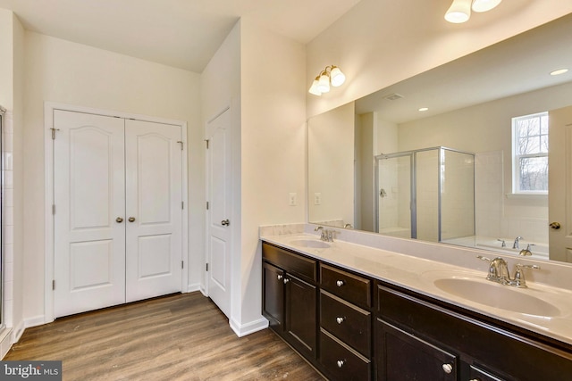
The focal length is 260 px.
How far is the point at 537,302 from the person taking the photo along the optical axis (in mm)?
1024

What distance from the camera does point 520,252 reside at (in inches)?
49.7

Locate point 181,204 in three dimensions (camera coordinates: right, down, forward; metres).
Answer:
(-1.24, 0.17, 3.13)

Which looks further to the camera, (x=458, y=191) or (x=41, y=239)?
(x=41, y=239)

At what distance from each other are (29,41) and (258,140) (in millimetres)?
2283

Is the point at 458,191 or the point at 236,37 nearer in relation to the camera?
the point at 458,191

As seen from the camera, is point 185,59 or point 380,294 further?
point 185,59

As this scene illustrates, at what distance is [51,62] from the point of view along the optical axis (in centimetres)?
248

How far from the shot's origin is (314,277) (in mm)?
1711

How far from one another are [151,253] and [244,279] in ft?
4.46

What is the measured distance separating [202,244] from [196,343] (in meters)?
1.31

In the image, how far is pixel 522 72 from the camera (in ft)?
4.27

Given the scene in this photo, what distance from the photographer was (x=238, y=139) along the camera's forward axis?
2258 mm

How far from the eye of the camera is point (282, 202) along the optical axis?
8.01 feet

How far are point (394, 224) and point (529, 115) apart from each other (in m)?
0.93

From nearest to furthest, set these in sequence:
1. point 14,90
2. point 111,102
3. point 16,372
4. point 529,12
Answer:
point 529,12
point 16,372
point 14,90
point 111,102

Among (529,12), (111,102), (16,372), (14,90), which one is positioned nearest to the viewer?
(529,12)

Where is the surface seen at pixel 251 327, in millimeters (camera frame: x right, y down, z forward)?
(-298, 1182, 2275)

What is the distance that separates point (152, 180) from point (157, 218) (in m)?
0.43

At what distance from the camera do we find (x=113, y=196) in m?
2.75

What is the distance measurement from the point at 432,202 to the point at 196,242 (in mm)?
2615

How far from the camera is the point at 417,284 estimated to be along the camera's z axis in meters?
1.14

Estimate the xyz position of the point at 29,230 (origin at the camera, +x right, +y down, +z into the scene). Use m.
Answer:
(-2.30, 0.36, 2.36)
